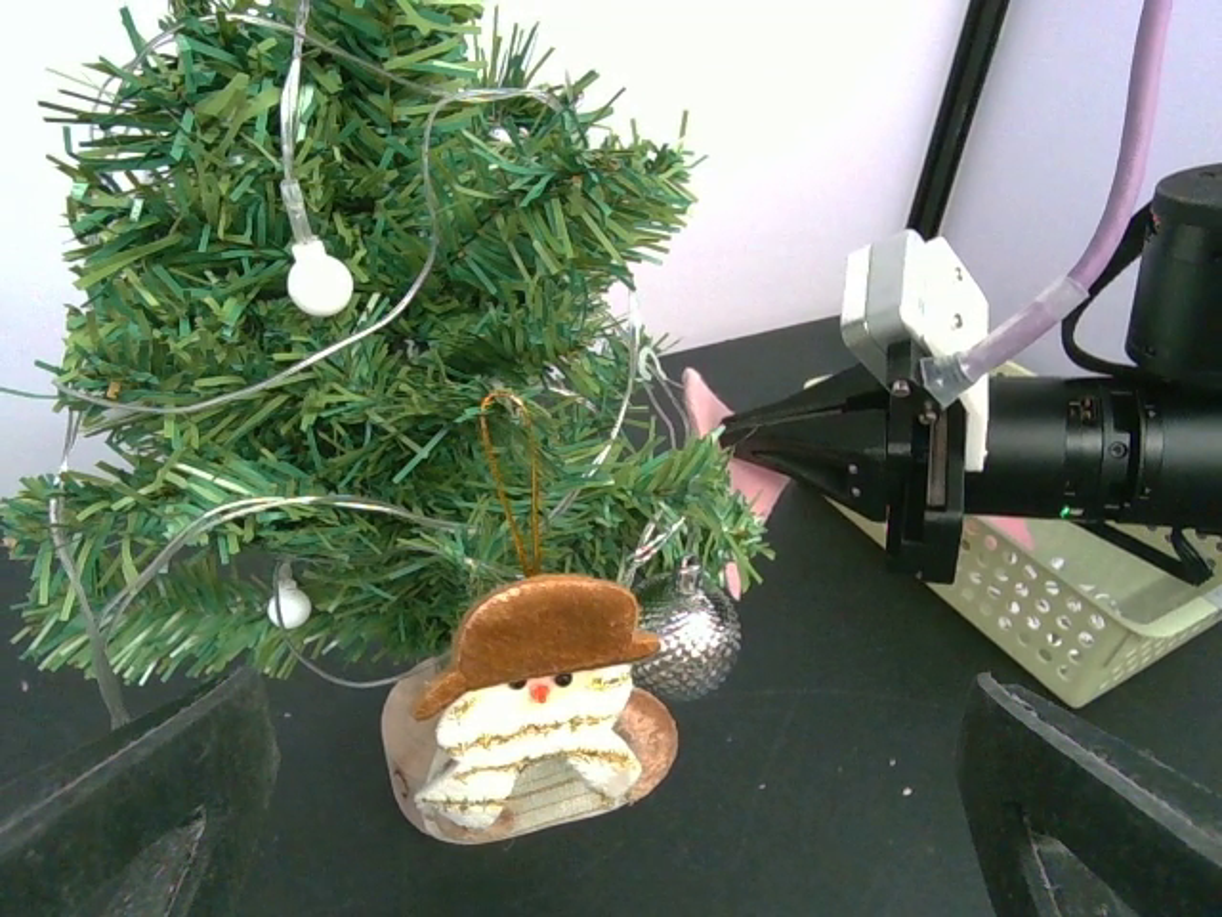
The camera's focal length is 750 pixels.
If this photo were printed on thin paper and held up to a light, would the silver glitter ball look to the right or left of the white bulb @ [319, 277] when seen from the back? left
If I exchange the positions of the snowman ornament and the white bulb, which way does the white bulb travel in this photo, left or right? right
